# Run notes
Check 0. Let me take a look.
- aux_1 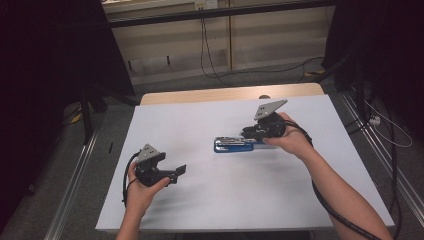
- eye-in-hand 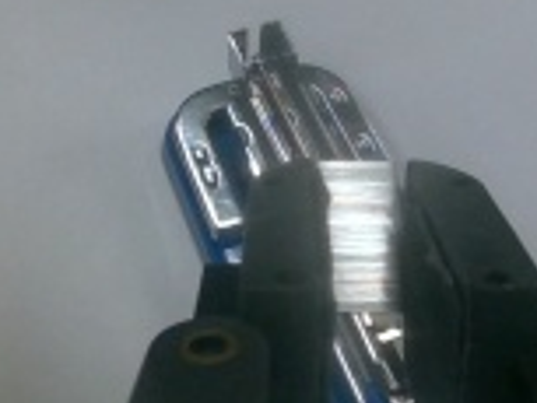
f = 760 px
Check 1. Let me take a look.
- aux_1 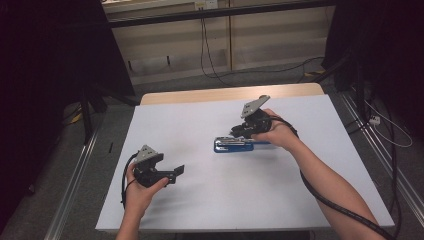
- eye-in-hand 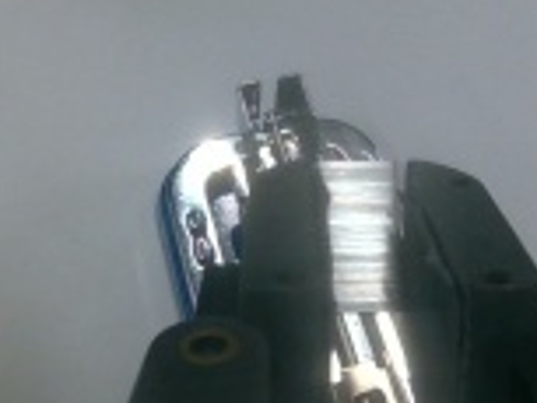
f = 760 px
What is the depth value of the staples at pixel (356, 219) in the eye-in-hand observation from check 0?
0.109 meters
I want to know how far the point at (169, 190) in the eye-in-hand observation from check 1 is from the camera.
0.185 meters
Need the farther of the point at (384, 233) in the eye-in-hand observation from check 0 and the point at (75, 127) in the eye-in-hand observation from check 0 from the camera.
the point at (75, 127) in the eye-in-hand observation from check 0
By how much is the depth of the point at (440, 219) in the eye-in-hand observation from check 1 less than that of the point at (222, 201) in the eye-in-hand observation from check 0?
0.110 meters
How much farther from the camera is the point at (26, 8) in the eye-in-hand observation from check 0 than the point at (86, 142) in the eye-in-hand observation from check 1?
0.051 meters
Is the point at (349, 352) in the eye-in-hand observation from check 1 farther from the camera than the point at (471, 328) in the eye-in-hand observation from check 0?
yes
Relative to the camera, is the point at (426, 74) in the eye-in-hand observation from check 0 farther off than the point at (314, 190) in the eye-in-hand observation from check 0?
yes
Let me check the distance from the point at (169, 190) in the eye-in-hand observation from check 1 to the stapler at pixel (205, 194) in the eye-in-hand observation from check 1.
0.010 meters
